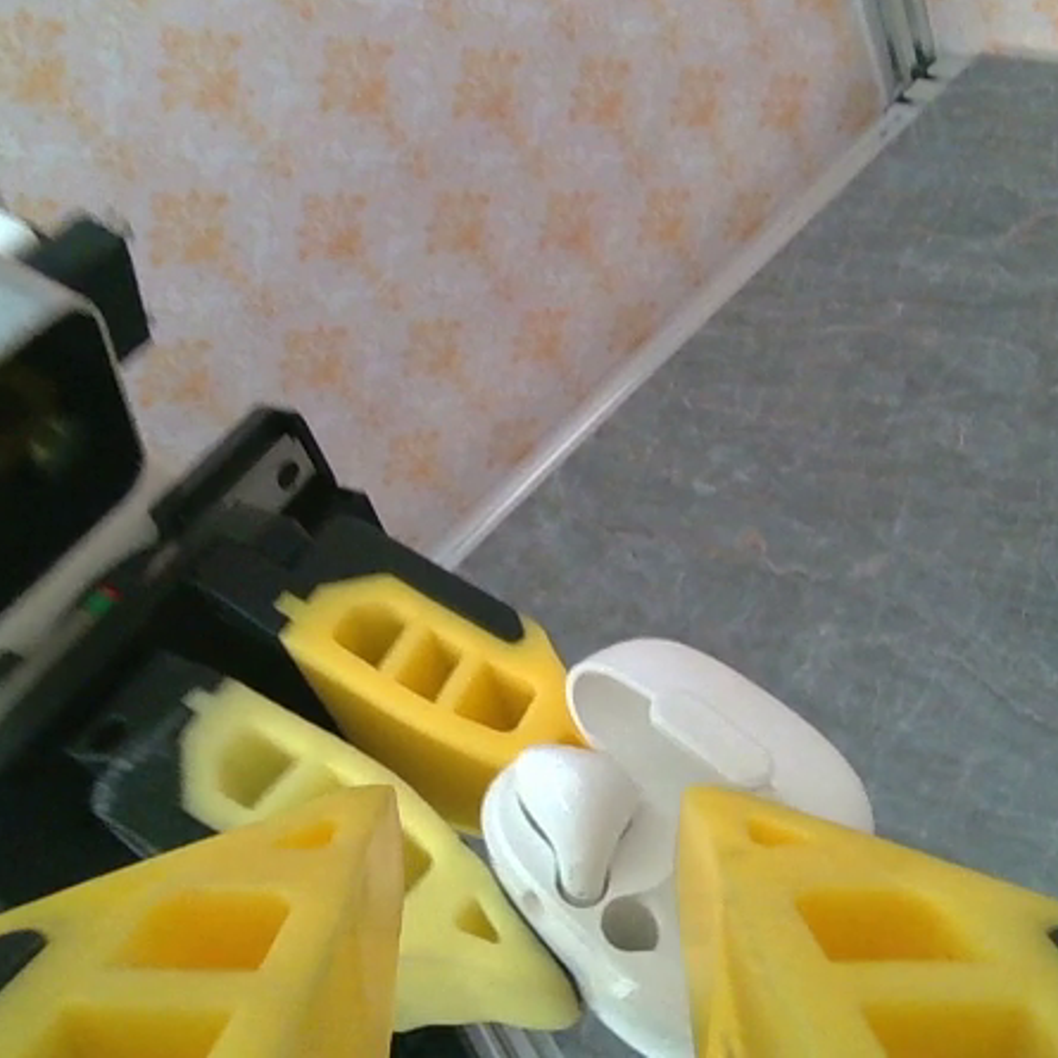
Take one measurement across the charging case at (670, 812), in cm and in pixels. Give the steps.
Real size ≈ 4.2 cm
Opposite edges: (557, 953), (766, 694)
Size in the image = √((766 − 557)² + (953 − 694)²) = 333 px
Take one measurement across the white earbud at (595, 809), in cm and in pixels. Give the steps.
Real size ≈ 1.4 cm
Opposite edges: (541, 836), (637, 789)
Size in the image = √((637 − 541)² + (836 − 789)²) = 107 px
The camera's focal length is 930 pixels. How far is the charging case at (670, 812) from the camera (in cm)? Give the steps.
Distance = focal length × real size ÷ size in the image = 930 × 4.2 ÷ 333 = 11.7 cm
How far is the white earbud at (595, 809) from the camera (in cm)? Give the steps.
Distance = focal length × real size ÷ size in the image = 930 × 1.4 ÷ 107 = 12.2 cm
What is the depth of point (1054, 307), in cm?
57.1
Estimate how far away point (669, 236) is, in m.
0.78
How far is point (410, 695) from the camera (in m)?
0.14
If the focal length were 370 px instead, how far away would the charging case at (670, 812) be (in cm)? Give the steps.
Distance = focal length × real size ÷ size in the image = 370 × 4.2 ÷ 333 = 4.7 cm
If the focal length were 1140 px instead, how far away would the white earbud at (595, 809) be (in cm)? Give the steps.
Distance = focal length × real size ÷ size in the image = 1140 × 1.4 ÷ 107 = 14.9 cm
